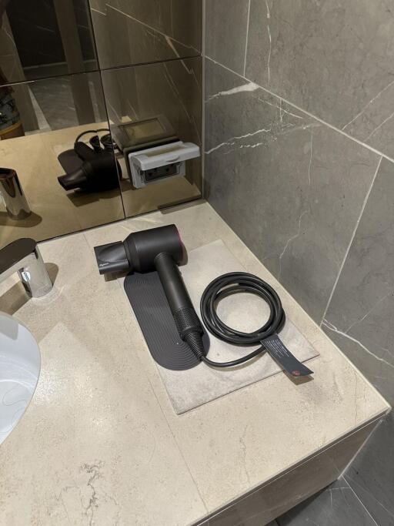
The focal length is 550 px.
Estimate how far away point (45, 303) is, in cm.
95.2
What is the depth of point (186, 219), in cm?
114.3
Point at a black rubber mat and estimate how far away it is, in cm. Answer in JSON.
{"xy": [158, 323], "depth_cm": 92.1}
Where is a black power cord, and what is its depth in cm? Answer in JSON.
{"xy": [231, 333], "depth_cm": 89.1}
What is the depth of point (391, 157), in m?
0.707
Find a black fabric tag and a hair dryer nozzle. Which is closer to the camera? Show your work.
Black fabric tag: at (285, 356), depth ~ 86.2 cm
Hair dryer nozzle: at (111, 258), depth ~ 96.7 cm
Compare the depths: 86.2 < 96.7
Closer to the camera: black fabric tag
